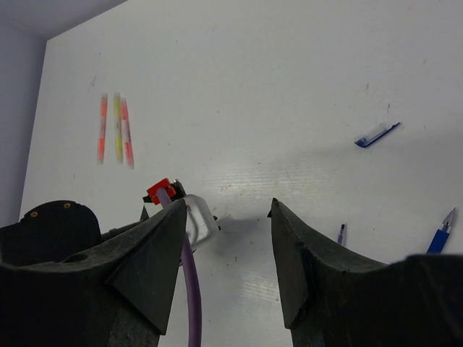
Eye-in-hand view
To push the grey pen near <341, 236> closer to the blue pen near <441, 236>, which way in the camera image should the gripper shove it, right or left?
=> Right
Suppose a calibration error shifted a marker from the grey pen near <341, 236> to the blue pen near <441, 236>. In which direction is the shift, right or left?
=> Right
